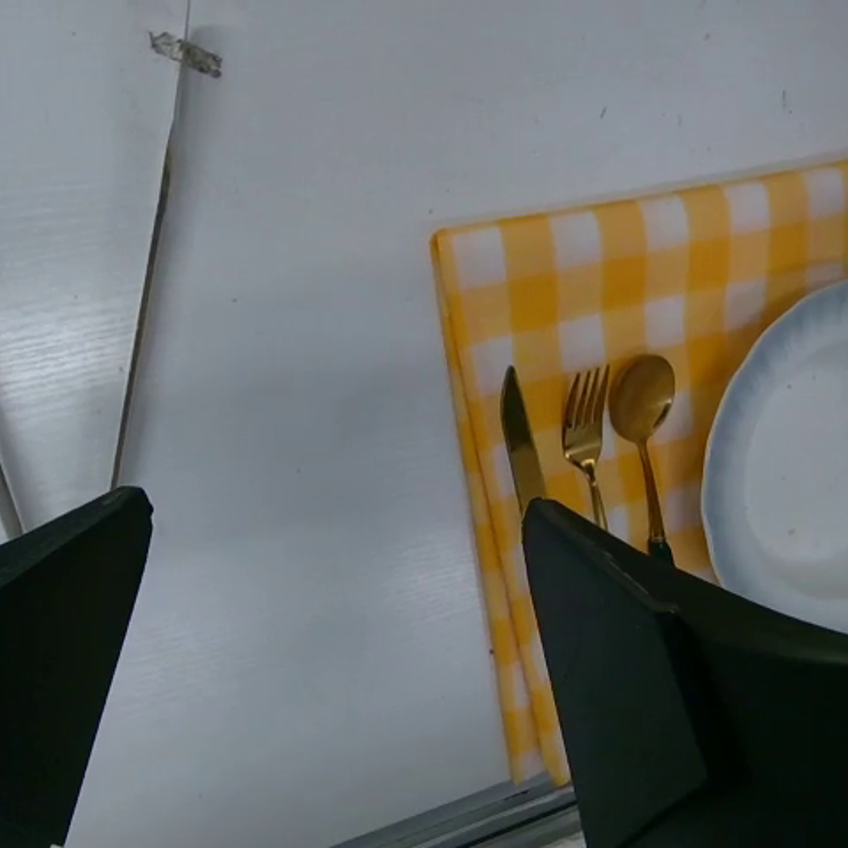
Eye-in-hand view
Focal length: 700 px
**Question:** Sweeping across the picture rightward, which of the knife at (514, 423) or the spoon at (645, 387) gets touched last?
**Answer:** The spoon.

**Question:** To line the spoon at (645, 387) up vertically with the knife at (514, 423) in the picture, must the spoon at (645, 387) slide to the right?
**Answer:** No.

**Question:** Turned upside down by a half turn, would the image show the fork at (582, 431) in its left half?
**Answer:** Yes.

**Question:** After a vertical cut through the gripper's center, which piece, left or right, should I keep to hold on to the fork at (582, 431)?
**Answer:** Right.

